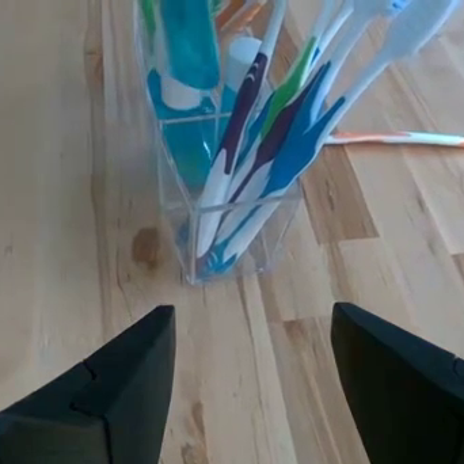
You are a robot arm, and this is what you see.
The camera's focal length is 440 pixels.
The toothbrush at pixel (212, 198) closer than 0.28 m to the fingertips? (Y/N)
Y
